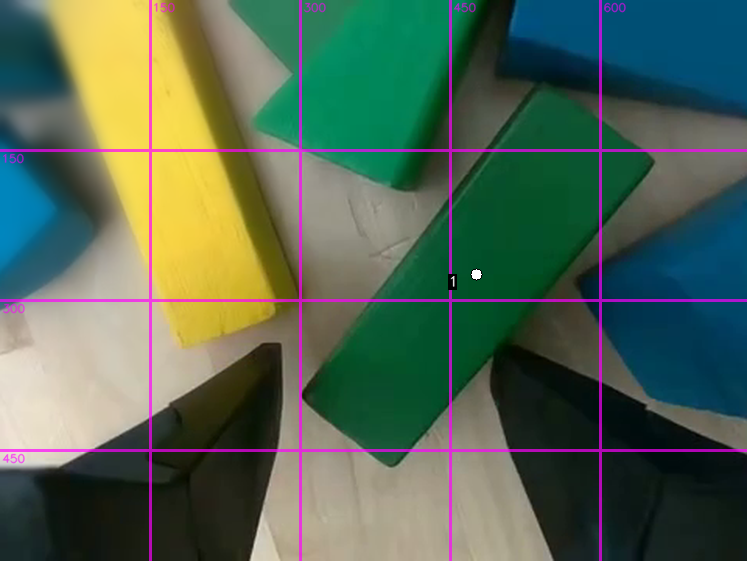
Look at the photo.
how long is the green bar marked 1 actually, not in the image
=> The length of the green bar marked 1 is about 7.0 cm.
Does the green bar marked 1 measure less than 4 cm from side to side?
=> yep
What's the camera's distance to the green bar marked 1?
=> The green bar marked 1 sits 8.7 cm from the camera.
